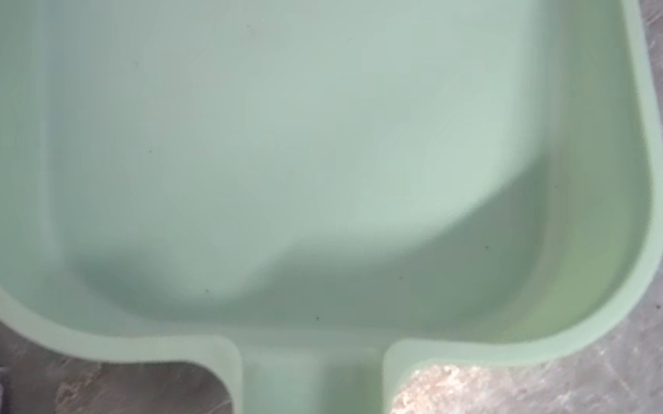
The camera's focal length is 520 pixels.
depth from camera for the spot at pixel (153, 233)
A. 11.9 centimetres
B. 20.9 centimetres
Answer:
A. 11.9 centimetres
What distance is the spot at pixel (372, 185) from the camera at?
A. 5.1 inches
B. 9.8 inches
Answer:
A. 5.1 inches
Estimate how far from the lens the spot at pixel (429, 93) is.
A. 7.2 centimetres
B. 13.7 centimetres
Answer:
B. 13.7 centimetres
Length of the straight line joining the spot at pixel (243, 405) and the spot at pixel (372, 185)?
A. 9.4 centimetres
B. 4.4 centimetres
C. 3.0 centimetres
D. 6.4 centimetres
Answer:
D. 6.4 centimetres
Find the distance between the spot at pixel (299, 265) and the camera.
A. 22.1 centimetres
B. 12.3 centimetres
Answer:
B. 12.3 centimetres
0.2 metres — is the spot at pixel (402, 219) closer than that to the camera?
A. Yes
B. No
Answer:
A. Yes
